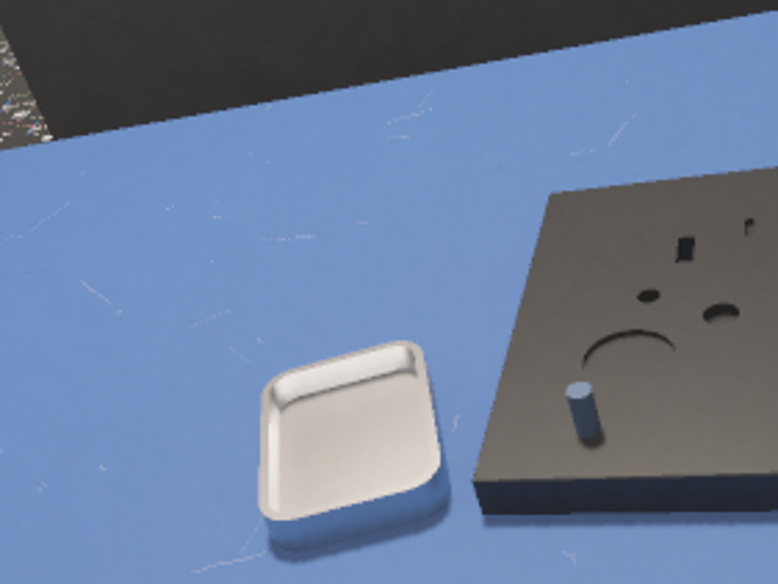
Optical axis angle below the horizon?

31°

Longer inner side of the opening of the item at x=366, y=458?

3.7 inches

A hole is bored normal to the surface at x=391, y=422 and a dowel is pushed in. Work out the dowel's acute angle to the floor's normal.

0°

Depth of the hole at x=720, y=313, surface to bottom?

0.2 inches

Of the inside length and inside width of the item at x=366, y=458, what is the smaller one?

2.7 inches

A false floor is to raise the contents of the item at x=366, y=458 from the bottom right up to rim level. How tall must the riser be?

0.5 inches

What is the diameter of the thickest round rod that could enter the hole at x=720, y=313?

0.6 inches

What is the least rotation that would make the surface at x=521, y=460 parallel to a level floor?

0°

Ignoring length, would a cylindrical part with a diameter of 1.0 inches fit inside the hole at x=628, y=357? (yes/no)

yes

